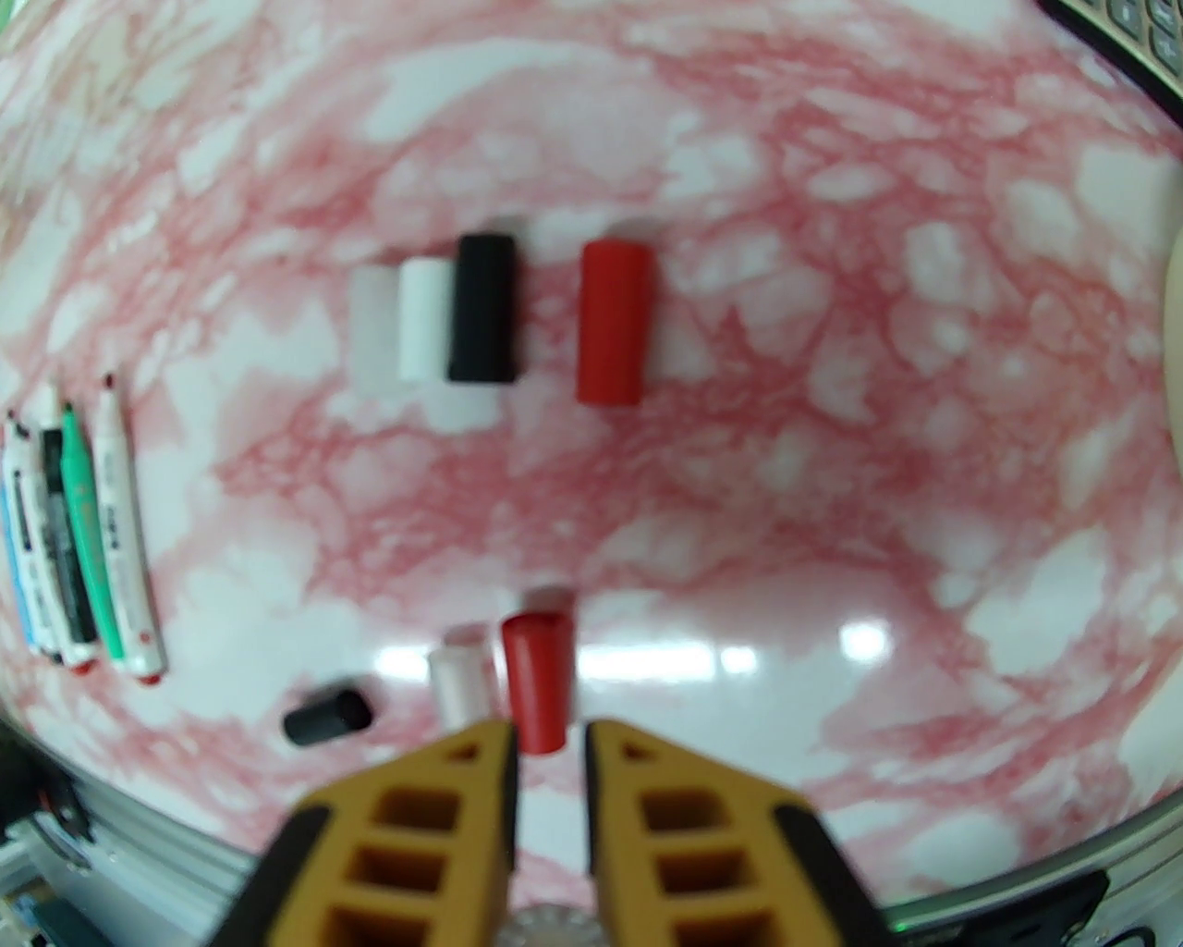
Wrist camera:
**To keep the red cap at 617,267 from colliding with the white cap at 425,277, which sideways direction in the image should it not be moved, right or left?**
left

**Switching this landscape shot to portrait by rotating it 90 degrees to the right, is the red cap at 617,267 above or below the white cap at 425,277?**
below

